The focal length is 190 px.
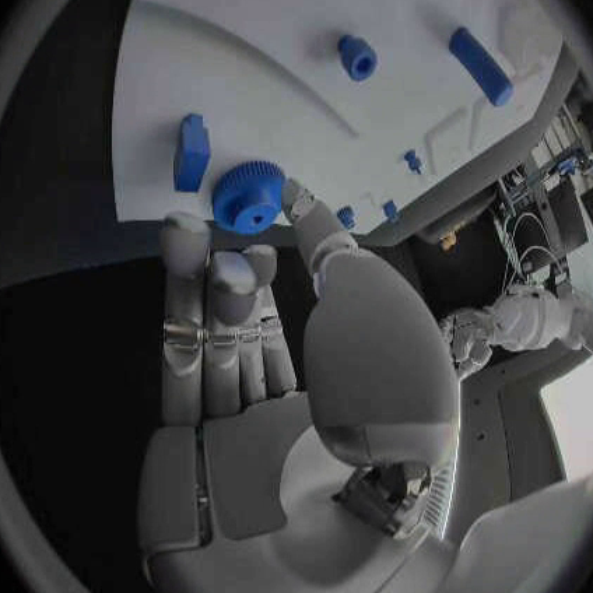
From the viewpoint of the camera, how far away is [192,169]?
7.0 centimetres

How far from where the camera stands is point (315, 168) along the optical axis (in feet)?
0.462

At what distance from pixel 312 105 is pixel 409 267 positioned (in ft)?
8.008

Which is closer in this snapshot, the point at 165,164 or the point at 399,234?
the point at 165,164

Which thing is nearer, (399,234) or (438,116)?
(438,116)

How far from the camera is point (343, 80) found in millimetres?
73

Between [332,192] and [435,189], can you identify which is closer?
[332,192]

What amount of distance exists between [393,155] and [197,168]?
0.178m

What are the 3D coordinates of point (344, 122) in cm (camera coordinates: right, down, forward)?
(3.3, -9.6, 10.5)

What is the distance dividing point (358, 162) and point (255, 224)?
0.346 ft

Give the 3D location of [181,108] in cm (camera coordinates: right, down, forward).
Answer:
(-5.5, -7.1, 6.2)

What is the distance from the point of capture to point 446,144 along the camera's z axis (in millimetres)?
140

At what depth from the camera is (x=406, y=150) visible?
0.491 ft

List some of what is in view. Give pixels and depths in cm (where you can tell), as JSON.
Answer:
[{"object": "blue block", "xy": [192, 151], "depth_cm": 6.3}, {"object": "gear", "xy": [249, 196], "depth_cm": 11.6}, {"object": "board", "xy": [246, 49]}, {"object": "cylinder", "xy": [480, 65]}, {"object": "blue ring", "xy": [357, 56]}]

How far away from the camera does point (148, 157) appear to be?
2.90 inches

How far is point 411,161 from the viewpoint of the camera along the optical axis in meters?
0.152

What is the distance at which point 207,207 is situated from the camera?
5.25 inches

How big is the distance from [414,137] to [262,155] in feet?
0.479
